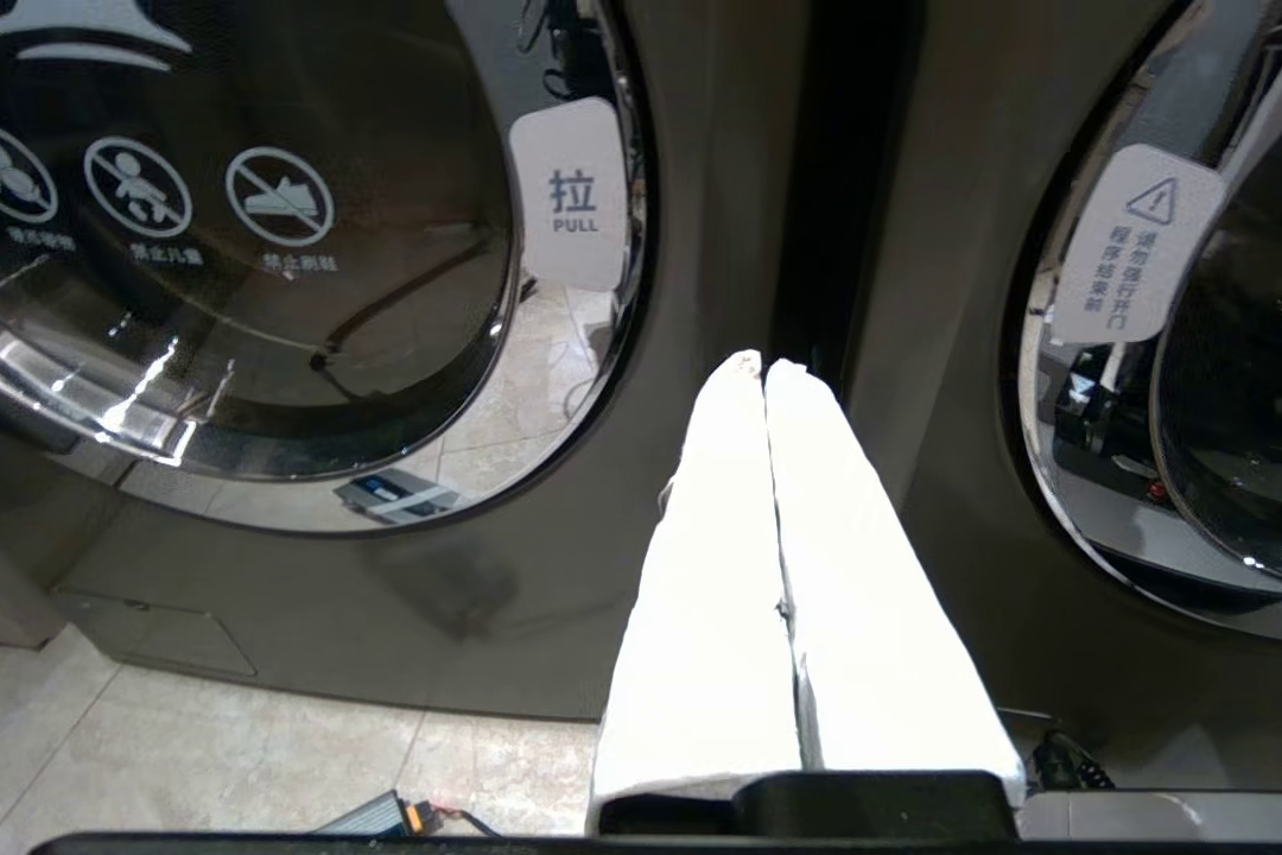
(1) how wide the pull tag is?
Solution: 53 millimeters
